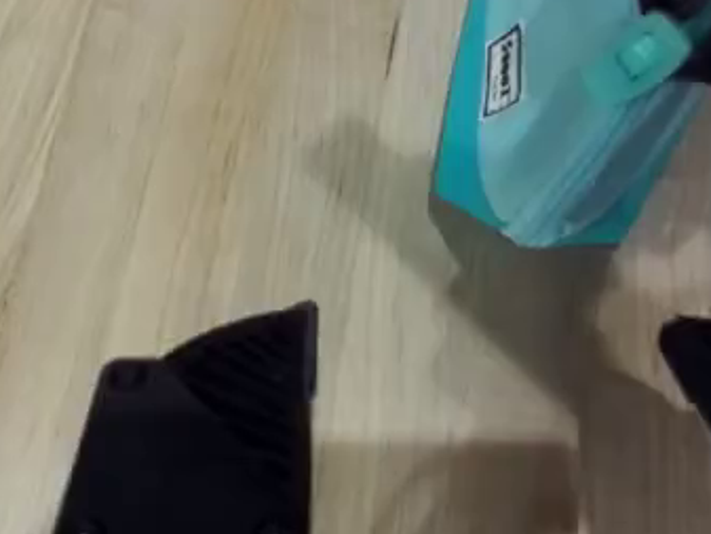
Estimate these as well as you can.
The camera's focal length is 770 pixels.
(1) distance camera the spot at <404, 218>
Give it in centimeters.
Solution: 30.8cm
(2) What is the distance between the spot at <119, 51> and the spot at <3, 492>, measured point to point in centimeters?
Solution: 19.1cm
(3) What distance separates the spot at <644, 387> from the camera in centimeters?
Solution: 28.4cm
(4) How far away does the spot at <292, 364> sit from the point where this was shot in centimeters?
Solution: 17.4cm
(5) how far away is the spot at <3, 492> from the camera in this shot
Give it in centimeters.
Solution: 27.9cm
